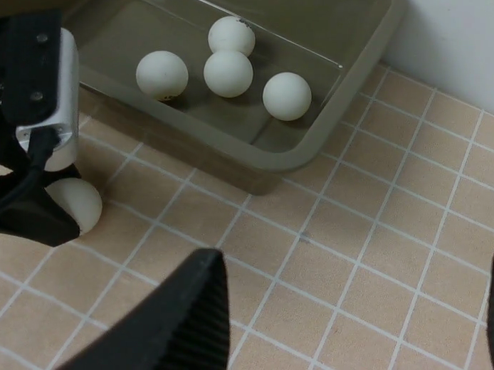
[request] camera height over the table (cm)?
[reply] roughly 42.4 cm
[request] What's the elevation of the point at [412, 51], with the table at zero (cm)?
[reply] roughly 2.2 cm
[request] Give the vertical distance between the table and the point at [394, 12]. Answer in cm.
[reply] roughly 9.0 cm
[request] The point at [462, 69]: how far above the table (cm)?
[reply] roughly 2.7 cm
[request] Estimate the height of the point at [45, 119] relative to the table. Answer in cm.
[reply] roughly 16.6 cm
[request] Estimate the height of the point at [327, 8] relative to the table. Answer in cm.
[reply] roughly 4.8 cm
